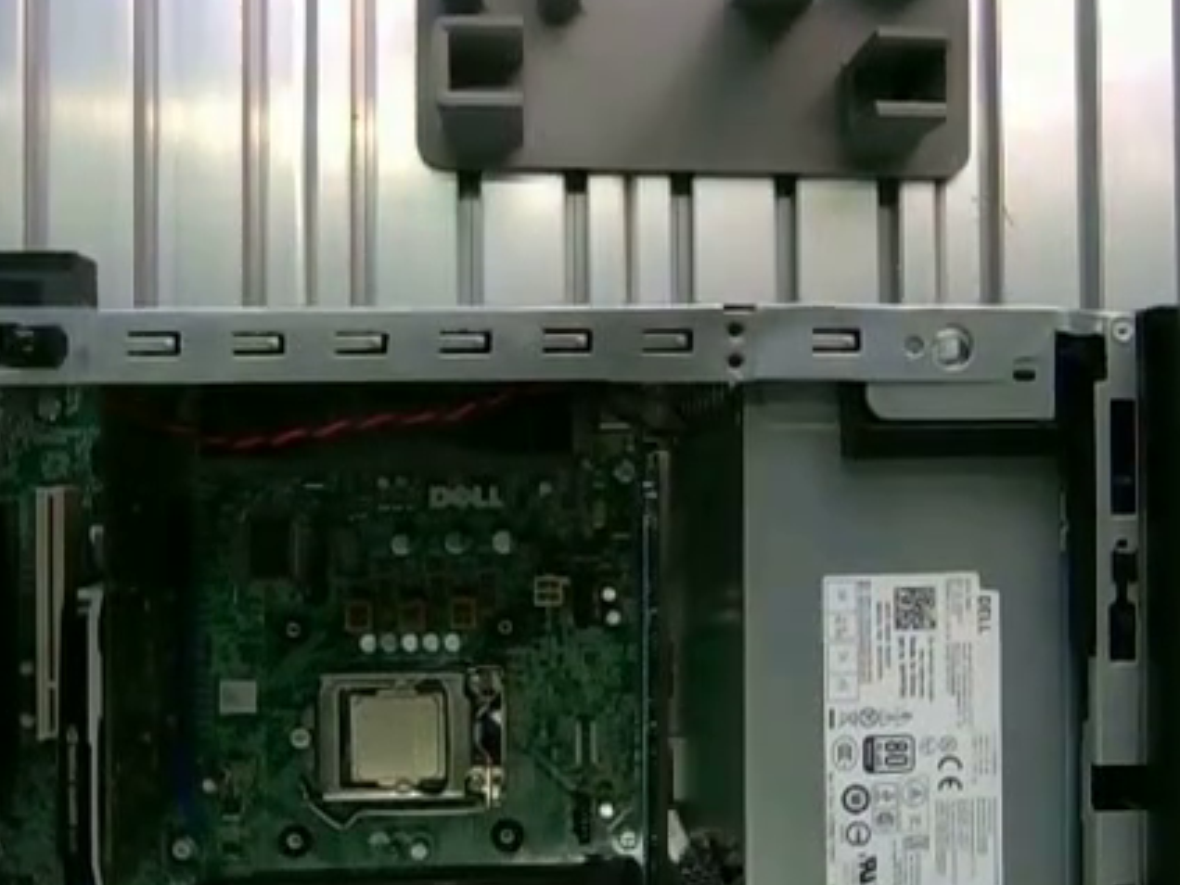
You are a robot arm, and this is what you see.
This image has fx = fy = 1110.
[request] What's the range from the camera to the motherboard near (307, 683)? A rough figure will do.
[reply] 39 cm
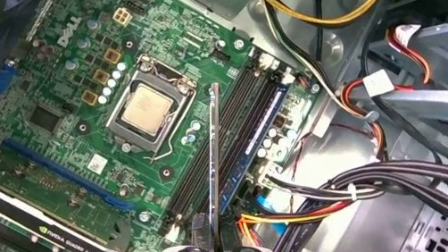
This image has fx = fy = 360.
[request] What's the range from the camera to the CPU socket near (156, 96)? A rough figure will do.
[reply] 28 cm
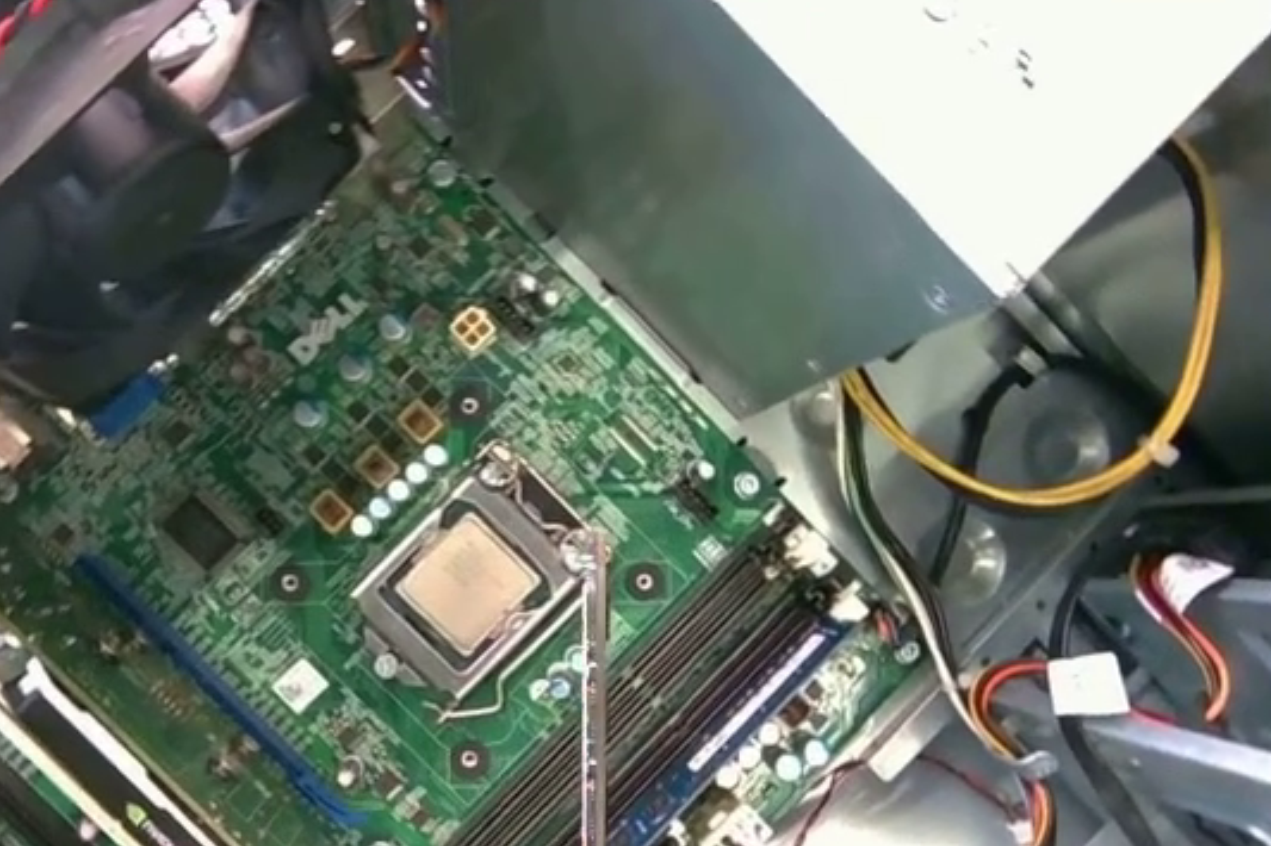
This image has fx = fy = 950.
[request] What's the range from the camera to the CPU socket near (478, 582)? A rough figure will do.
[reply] 28 cm
